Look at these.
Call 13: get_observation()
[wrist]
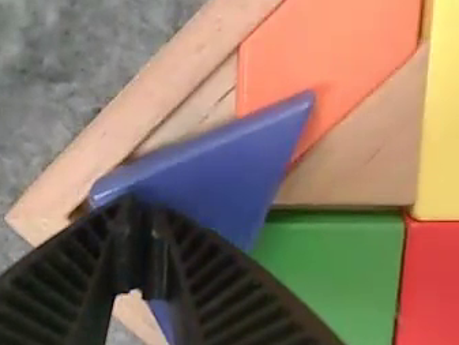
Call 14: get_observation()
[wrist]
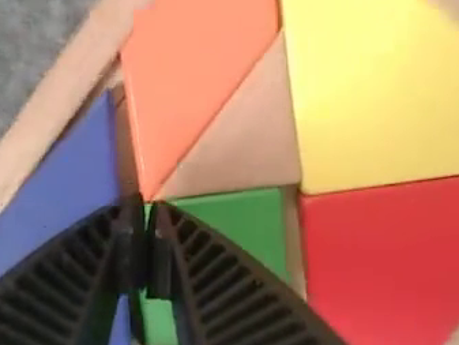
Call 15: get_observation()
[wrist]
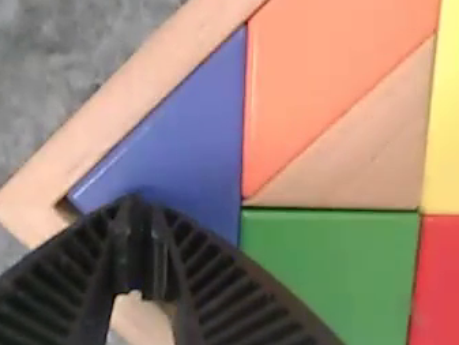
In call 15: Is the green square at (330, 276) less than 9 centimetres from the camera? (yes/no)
no
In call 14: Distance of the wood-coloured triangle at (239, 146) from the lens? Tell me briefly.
14.4 centimetres from the camera.
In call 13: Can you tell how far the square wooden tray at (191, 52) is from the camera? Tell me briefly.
12.5 centimetres from the camera.
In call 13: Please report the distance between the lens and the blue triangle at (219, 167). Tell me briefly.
The blue triangle at (219, 167) sits about 12.6 centimetres away.
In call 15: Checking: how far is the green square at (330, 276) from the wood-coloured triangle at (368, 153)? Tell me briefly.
My estimate is 2.7 centimetres.
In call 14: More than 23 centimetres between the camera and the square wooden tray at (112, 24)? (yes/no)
no
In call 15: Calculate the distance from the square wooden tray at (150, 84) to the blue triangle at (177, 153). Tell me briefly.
~1.5 centimetres
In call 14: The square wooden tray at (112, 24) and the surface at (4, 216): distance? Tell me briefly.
Around 5.3 centimetres, point to point.
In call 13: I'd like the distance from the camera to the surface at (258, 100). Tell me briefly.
It's about 13.0 centimetres away.
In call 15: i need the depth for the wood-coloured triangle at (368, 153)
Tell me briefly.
The wood-coloured triangle at (368, 153) sits about 12.5 centimetres away.
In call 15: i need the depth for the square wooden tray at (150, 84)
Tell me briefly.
It's about 12.2 centimetres away.
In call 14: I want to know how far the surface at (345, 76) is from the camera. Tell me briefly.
Around 13.8 centimetres.
